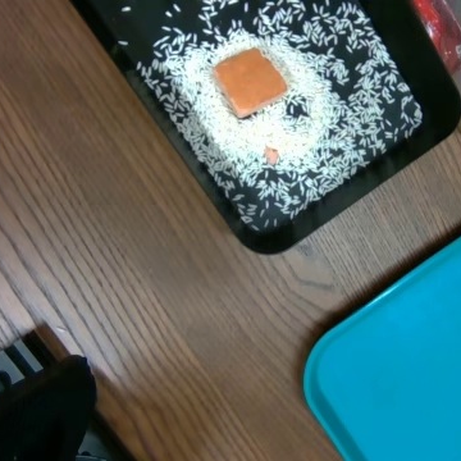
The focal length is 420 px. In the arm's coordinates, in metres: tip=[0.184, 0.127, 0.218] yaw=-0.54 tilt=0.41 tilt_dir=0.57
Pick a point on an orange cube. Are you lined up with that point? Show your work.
Orange cube: at (252, 78)
Going straight down, the gripper lands at: (234, 248)
Gap right in the image: about 0.010 m
Gap up in the image: about 0.119 m
Image right, in the arm's axes = (cos(yaw), sin(yaw)) = (cos(-0.54), sin(-0.54)) = (0.858, -0.514)
Image up, in the arm's axes = (-sin(yaw), cos(yaw)) = (0.514, 0.858)
Move = gap right * image right + gap up * image up = 0.010 * (0.858, -0.514) + 0.119 * (0.514, 0.858) = (0.070, 0.097) m
Target = tip + move = (0.184, 0.127) + (0.070, 0.097) = (0.254, 0.224) m
Length of the move = sqrt(0.070^2 + 0.097^2) = 0.120 m
Lined up (within 0.02 m)? 0.120 >= 0.02, so no
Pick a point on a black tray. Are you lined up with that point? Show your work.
Black tray: at (259, 231)
Going straight down, the gripper lands at: (234, 248)
Gap right in the image: about 0.019 m
Gap up in the image: about 0.014 m
Image right, in the arm's axes = (cos(yaw), sin(yaw)) = (cos(-0.54), sin(-0.54)) = (0.858, -0.514)
Image up, in the arm's axes = (-sin(yaw), cos(yaw)) = (0.514, 0.858)
Move = gap right * image right + gap up * image up = 0.019 * (0.858, -0.514) + 0.014 * (0.514, 0.858) = (0.023, 0.002) m
Target = tip + move = (0.184, 0.127) + (0.023, 0.002) = (0.207, 0.129) m
Length of the move = sqrt(0.023^2 + 0.002^2) = 0.023 m
Lined up (within 0.02 m)? 0.023 >= 0.02, so no
